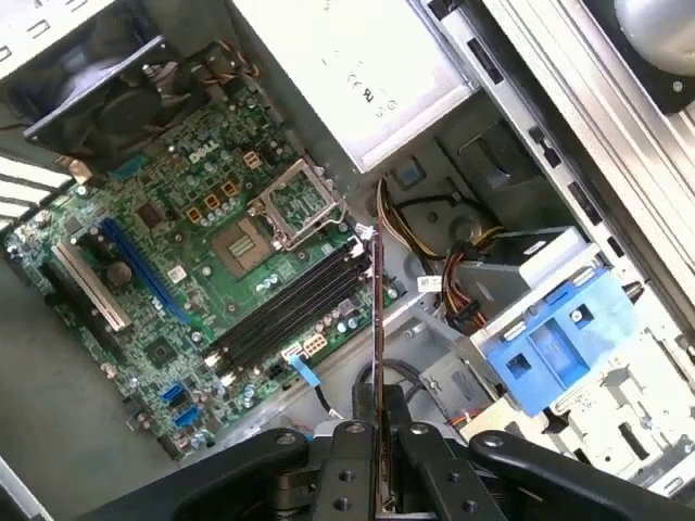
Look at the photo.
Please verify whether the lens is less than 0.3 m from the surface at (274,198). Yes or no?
No

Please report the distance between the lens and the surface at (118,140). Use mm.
That's 284 mm.

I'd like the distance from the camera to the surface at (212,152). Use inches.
The camera is 14.3 in from the surface at (212,152).

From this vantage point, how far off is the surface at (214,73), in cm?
Looks like 31.9 cm.

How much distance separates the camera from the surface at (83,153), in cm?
I'd say 26.8 cm.

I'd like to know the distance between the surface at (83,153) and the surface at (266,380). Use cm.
Close to 22.1 cm.

